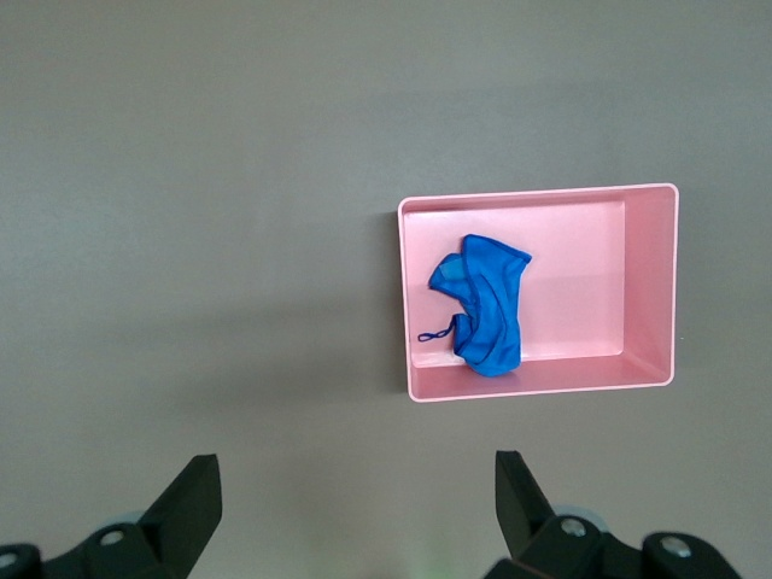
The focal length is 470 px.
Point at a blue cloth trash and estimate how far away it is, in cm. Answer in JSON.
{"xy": [480, 276], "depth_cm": 60.9}
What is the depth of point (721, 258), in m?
0.64
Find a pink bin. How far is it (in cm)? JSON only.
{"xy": [596, 316], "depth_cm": 64.8}
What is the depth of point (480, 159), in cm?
61.4
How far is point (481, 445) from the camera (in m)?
0.68
